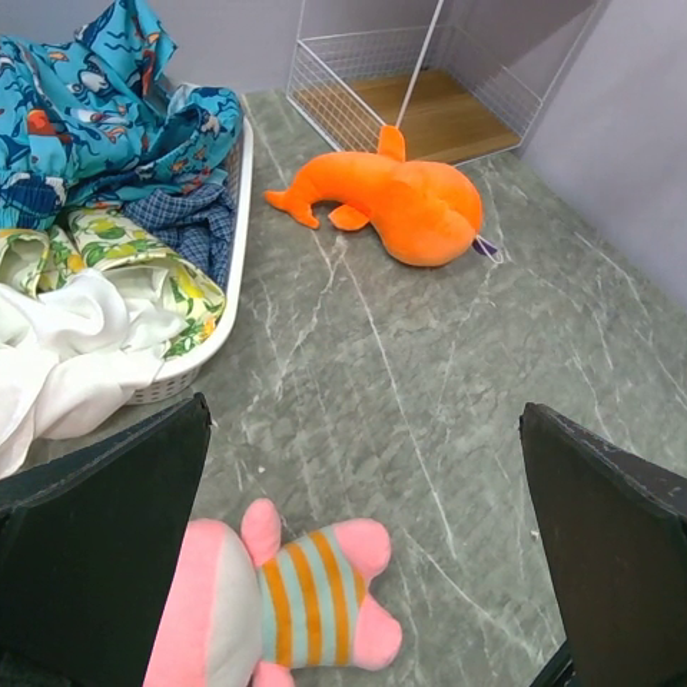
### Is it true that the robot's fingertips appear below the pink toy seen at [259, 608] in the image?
no

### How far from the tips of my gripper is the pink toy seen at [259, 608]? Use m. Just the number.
0.241

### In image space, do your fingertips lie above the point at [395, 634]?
yes

